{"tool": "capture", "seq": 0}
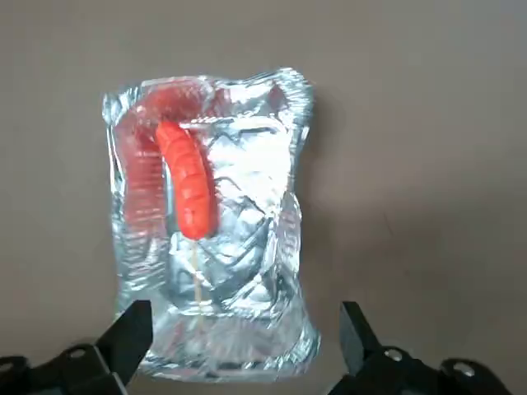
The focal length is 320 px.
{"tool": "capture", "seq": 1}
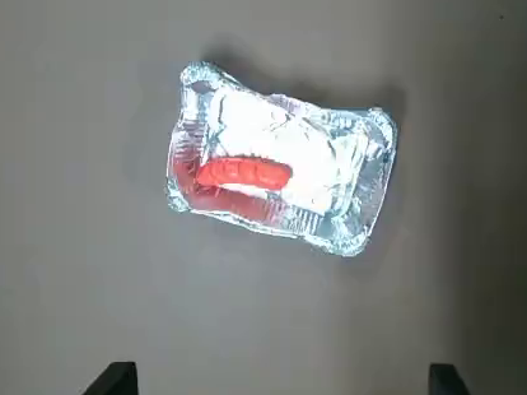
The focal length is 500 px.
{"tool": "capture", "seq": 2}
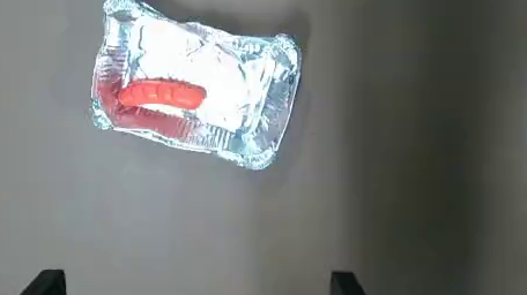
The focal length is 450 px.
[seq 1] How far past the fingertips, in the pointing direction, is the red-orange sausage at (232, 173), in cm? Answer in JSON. {"answer_cm": 38.6}
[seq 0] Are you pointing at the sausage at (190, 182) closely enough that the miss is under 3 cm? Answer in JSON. {"answer": false}
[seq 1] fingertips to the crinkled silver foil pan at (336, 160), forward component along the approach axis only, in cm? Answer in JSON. {"answer_cm": 37.8}
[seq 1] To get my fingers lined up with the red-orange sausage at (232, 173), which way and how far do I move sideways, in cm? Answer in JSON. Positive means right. {"right_cm": -8.5}
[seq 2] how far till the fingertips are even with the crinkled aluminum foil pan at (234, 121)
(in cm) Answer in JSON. {"answer_cm": 38.6}
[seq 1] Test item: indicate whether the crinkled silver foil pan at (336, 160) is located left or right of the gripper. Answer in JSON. {"answer": "right"}
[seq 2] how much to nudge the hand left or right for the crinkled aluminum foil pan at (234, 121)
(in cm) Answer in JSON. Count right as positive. {"right_cm": 1.4}
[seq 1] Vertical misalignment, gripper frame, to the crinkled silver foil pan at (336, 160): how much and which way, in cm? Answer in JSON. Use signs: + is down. {"down_cm": -5.7}
